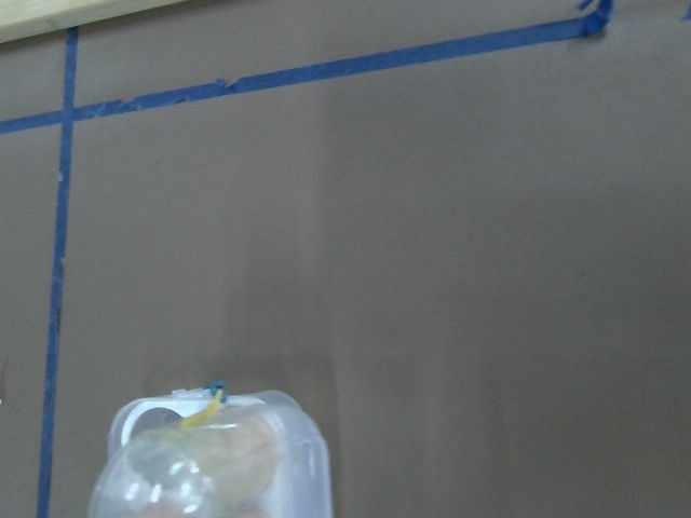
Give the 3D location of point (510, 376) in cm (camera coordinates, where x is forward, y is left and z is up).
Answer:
(24.5, -8.0, -5.8)

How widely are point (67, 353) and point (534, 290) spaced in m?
0.299

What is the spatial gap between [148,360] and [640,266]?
280 millimetres

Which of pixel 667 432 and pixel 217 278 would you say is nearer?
pixel 667 432

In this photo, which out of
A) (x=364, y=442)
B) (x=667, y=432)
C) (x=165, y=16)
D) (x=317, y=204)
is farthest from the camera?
(x=165, y=16)

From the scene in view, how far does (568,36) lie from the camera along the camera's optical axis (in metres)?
0.252

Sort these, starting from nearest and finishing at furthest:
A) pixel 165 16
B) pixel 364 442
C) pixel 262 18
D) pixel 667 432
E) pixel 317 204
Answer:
pixel 667 432
pixel 364 442
pixel 317 204
pixel 262 18
pixel 165 16

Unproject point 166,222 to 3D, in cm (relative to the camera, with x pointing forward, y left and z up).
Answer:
(32.1, 11.6, 2.2)

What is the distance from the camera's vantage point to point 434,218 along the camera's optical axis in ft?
0.869

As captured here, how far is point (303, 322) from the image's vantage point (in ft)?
0.928

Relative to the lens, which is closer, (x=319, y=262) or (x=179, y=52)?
(x=319, y=262)

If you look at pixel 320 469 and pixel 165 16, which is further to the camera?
pixel 165 16

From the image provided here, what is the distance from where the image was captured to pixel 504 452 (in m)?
0.242

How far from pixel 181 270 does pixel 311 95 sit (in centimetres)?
13.4

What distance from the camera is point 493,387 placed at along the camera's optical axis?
247 mm

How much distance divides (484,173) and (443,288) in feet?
0.208

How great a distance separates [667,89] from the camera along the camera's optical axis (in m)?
0.235

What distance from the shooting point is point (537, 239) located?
24.7 centimetres

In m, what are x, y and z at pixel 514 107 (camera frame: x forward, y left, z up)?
(0.257, -0.086, 0.077)

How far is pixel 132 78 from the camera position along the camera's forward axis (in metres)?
0.341

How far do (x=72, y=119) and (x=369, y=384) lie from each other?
0.281 metres

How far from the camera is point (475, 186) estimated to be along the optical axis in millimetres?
260

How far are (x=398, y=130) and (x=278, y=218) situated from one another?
86 mm
